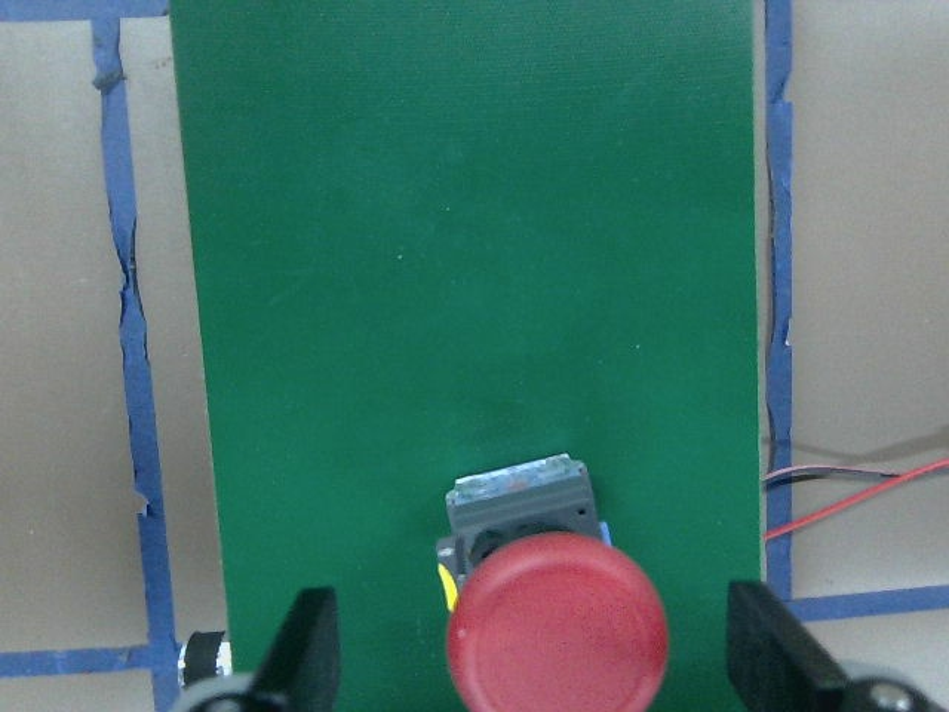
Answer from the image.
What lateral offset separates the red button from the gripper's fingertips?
0.006 m to the right.

